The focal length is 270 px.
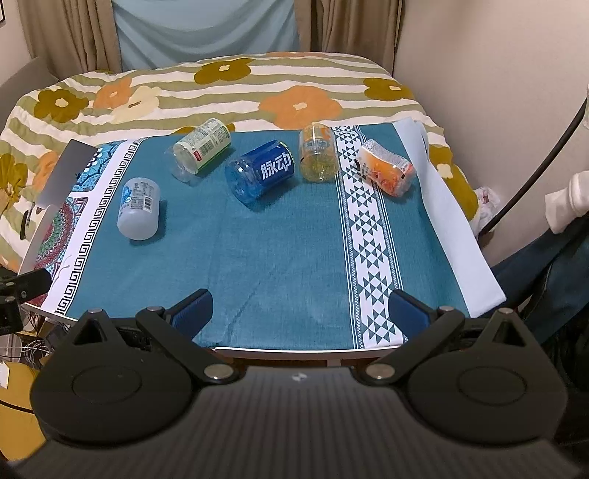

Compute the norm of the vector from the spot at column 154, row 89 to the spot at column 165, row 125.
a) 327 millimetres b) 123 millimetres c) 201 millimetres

a

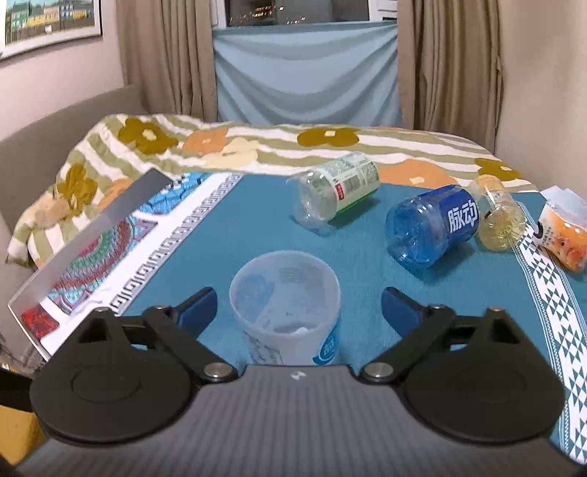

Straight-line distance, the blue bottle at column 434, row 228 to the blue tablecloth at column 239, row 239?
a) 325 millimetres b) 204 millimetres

b

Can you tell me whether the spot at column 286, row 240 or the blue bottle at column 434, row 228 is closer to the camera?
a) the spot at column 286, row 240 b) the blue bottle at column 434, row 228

b

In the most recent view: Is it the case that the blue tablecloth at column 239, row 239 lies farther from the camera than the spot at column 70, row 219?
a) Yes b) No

b

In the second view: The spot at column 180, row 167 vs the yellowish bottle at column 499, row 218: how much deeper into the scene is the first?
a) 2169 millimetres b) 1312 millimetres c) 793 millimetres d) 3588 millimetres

c

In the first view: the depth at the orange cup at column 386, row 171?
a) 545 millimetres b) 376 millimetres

b

